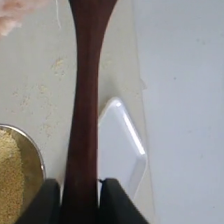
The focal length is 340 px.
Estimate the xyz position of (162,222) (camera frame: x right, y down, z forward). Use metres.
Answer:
(0.107, 0.235, 0.751)

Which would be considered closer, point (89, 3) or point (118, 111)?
point (89, 3)

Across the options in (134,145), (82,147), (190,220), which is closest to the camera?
(82,147)

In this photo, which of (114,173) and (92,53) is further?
(114,173)

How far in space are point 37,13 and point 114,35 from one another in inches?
7.06

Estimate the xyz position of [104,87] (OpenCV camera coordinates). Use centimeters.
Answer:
(-1.2, -3.8, 54.8)

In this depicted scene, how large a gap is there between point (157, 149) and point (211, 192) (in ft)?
0.40

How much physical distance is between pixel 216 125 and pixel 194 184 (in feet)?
0.45

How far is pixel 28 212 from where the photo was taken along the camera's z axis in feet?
0.30

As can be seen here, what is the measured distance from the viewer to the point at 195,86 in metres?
0.59

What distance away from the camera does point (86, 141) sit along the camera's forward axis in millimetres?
105

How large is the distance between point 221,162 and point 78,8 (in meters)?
0.54

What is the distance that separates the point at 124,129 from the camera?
1.997 feet

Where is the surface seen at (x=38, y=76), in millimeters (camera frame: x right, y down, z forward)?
(-91, -44, 418)

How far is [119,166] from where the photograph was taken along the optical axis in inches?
23.81

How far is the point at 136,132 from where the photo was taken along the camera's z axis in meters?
0.63

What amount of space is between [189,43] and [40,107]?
0.28 metres

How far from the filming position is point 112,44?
55.8 centimetres

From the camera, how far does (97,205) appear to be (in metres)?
0.11

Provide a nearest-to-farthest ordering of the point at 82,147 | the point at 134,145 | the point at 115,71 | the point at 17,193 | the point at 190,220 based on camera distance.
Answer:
the point at 82,147 → the point at 17,193 → the point at 115,71 → the point at 134,145 → the point at 190,220

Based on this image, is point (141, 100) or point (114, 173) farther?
point (141, 100)

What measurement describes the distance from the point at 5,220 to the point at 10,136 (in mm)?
84

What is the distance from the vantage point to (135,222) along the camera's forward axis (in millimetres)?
88
